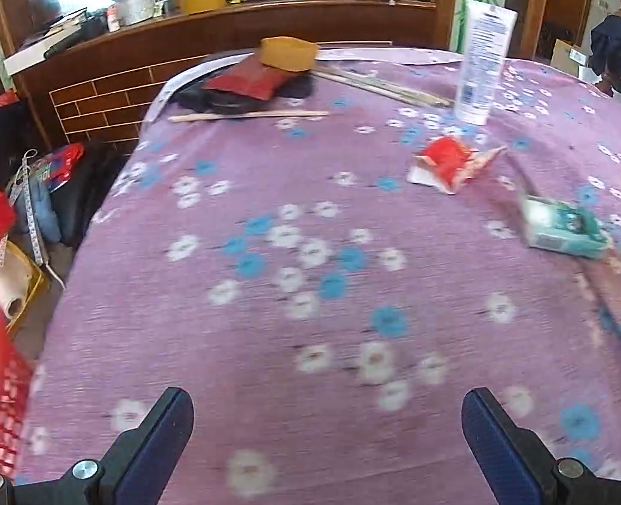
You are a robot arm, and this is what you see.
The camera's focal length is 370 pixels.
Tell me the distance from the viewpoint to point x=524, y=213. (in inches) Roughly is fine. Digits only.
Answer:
11
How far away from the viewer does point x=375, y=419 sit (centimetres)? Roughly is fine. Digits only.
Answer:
18
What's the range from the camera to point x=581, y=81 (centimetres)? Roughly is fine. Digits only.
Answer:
60
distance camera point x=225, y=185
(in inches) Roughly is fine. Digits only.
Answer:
13
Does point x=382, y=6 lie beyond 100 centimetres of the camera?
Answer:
no
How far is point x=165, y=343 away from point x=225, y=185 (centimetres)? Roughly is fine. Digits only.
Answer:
16
